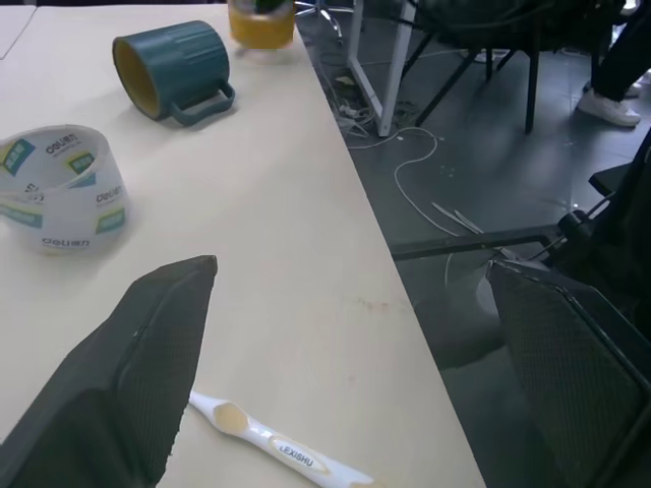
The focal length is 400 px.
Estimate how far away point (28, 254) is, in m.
0.318
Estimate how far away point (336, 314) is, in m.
0.296
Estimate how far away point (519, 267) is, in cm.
9.3
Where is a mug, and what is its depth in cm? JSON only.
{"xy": [173, 68], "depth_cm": 40.0}
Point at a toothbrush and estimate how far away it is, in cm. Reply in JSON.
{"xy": [231, 421], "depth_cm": 23.7}
